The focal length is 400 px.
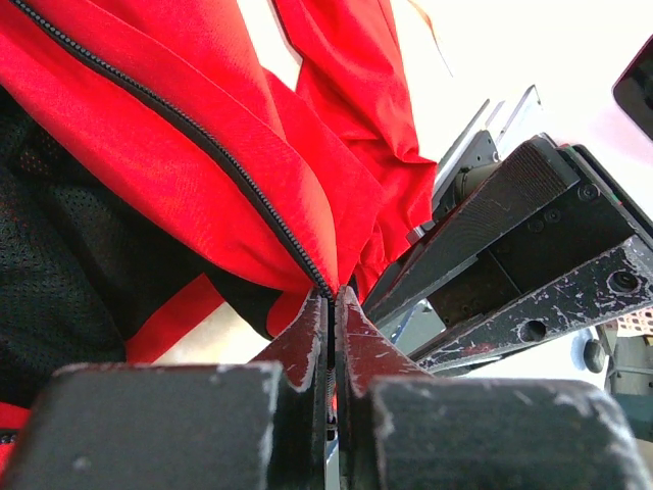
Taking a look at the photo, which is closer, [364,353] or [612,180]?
[364,353]

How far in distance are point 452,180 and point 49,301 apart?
36.3 cm

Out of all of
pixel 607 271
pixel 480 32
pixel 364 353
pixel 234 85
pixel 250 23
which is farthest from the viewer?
pixel 480 32

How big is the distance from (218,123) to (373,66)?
18.4 centimetres

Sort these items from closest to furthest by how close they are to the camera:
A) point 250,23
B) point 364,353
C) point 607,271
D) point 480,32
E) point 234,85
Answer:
point 364,353 → point 607,271 → point 234,85 → point 250,23 → point 480,32

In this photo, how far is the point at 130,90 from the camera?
0.441ft

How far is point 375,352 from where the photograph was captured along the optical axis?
87 millimetres

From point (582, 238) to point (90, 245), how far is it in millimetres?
202

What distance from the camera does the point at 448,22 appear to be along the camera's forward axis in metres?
0.422

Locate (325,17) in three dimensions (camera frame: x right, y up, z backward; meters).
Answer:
(-0.004, 0.160, -0.279)

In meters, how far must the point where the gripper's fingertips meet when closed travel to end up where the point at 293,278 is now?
0.018

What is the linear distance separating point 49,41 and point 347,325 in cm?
13.4

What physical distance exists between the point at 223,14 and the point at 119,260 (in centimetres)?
11.9

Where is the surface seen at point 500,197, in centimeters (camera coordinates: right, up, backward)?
(6.2, 1.8, -14.7)

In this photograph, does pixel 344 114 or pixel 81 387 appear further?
pixel 344 114

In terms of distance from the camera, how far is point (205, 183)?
14.6 cm

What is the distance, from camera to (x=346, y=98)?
0.293 metres

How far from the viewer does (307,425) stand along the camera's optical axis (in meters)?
0.050

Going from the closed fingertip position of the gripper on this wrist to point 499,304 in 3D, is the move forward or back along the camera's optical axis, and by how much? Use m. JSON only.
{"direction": "forward", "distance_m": 0.030}

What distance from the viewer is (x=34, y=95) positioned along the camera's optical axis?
129 millimetres

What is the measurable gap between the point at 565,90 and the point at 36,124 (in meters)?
0.644

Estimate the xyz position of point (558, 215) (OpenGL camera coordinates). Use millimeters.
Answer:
(85, 11, -149)

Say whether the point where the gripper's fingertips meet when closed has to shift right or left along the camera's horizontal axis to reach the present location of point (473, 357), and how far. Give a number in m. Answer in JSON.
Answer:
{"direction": "right", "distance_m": 0.053}

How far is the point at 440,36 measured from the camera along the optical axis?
425mm

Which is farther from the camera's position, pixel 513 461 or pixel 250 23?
pixel 250 23

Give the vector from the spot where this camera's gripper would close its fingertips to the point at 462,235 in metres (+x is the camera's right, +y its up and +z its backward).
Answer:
(0.050, 0.023, -0.004)

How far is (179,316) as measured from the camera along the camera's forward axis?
0.216m
